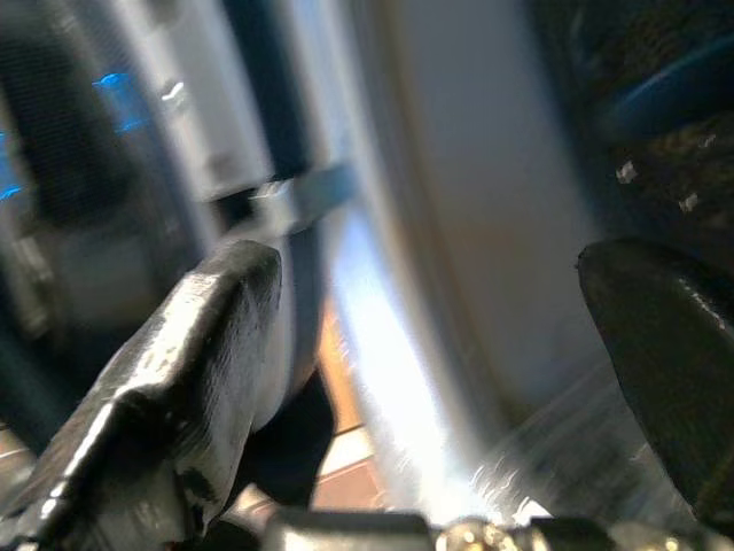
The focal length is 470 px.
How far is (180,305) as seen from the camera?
0.212ft

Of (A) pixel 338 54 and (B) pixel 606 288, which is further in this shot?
(A) pixel 338 54

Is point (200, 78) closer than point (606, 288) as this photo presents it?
No

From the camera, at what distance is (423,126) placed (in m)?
0.163

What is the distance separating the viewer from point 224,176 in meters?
0.166

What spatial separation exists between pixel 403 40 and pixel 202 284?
0.122 metres

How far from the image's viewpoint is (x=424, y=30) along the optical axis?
156 mm

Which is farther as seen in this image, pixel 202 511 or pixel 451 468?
pixel 451 468

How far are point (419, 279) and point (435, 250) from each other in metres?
0.012

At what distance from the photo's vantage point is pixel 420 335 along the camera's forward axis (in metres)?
0.167

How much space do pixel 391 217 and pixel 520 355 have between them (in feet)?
0.238

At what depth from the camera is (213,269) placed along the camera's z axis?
7.3cm

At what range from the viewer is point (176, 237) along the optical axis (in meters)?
0.191

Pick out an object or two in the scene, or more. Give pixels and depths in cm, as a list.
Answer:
- washer door (173, 148): 17.0 cm

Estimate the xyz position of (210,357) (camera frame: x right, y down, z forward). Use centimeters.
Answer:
(-2.0, 1.1, 6.1)

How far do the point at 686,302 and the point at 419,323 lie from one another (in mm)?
103

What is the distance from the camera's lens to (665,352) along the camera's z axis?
0.073 m

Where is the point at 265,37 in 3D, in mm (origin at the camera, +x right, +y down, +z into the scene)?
(-35, -81, 160)
